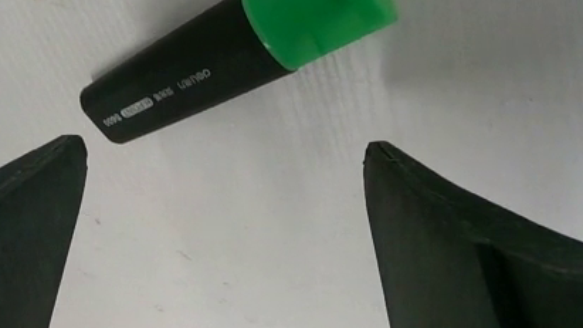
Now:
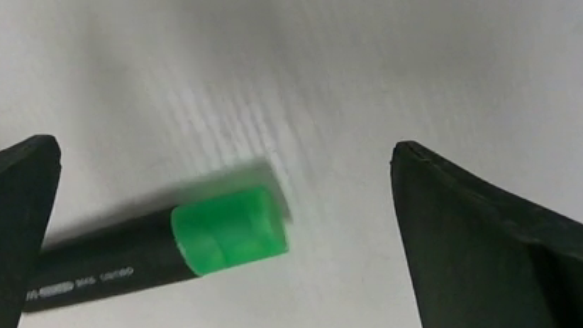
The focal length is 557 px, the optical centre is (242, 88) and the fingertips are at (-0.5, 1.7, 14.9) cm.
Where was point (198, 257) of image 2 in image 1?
[285, 47]
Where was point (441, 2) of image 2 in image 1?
out of view
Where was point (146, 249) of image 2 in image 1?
[226, 43]
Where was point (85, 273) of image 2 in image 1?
[162, 84]
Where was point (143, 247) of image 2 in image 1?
[223, 41]
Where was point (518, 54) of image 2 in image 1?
out of view
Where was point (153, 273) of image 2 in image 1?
[234, 75]
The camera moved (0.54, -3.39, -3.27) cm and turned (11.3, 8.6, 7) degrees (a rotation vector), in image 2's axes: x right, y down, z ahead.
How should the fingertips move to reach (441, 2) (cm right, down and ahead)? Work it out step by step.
In image 1: out of view, so can't triangulate
Depth ≈ 15.8 cm
Right of the camera = (x - centre x) · depth / focal length = (441 - 242) · 15.8 / 557 = 5.6 cm
Down from the camera = (y - centre y) · depth / focal length = (2 - 88) · 15.8 / 557 = -2.4 cm
From the fingertips = (right, down, depth) - fingertips = (5.6, -2.4, 15.8) - (-0.5, 1.7, 14.9) = (6.1, -4.1, 0.9) cm
Between the fingers? no
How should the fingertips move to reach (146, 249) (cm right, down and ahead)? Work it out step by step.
In image 1: (226, 43)
Lens distortion: small
Without the rotation = (226, 43) rotated by (-11.3, -8.6, -7) degrees = (142, 161)
Disparity in y = 161 - 249 = -88 px
Pixels from centre = 161 - 88 = 73 px
Depth = (focal length · move down - pixels from centre · move ahead) / disparity = (557 · (-3.39) - 73 · (-3.27)) / (-88) = (-1888.23 - (-238.71)) / (-88) = -1649.52 / (-88) = 18.7 cm
Right of the camera = (x - centre x) · depth / focal length = (146 - 242) · 18.7 / 557 = -3.2 cm
Down from the camera = (y - centre y) · depth / focal length = (249 - 88) · 18.7 / 557 = 5.4 cm
From the fingertips = (right, down, depth) - fingertips = (-3.2, 5.4, 18.7) - (-0.5, 1.7, 14.9) = (-2.7, 3.7, 3.8) cm
Between the fingers? no
